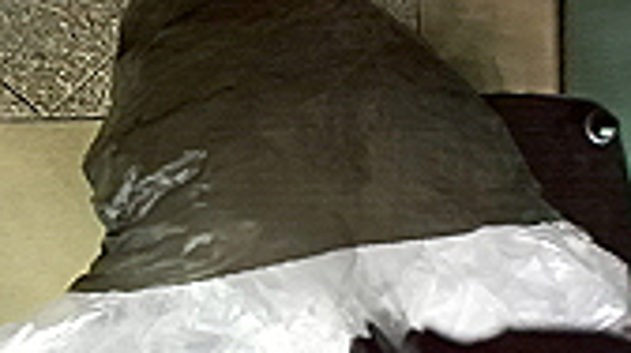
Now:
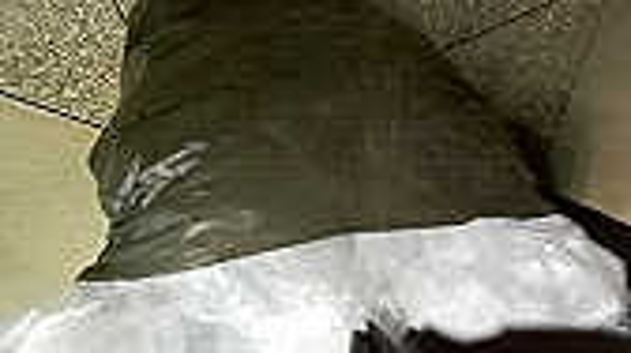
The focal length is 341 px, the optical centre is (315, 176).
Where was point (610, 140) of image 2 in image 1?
[500, 34]
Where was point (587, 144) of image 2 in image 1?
[482, 46]
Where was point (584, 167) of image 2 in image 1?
[488, 68]
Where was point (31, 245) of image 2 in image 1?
out of view
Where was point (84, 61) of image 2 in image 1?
out of view
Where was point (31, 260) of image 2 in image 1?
out of view
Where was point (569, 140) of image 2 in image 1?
[463, 49]
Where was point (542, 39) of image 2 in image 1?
out of view
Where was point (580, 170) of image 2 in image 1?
[486, 73]
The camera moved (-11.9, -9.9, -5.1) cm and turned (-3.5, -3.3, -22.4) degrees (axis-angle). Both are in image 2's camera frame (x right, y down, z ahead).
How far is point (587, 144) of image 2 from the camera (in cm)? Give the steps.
In image 1: (482, 46)
Lens distortion: small
Without the rotation = (482, 46) rotated by (3.5, 3.3, 22.4) degrees = (554, 99)
Parallax in y = 99 - 144 = -45 px
Pixels from centre = 99 - 176 = -77 px
Depth = (focal length · move down - pixels from centre · move ahead) / parallax = (341 · (-9.9) - (-77) · (-5.1)) / (-45) = (-3375.9 - 392.7) / (-45) = -3768.6 / (-45) = 83.7 cm
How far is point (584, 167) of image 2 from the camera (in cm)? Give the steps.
In image 1: (488, 68)
Lens distortion: small
Without the rotation = (488, 68) rotated by (3.5, 3.3, 22.4) degrees = (550, 123)
Parallax in y = 123 - 167 = -44 px
Pixels from centre = 123 - 176 = -53 px
Depth = (focal length · move down - pixels from centre · move ahead) / parallax = (341 · (-9.9) - (-53) · (-5.1)) / (-44) = (-3375.9 - 270.3) / (-44) = -3646.2 / (-44) = 82.9 cm
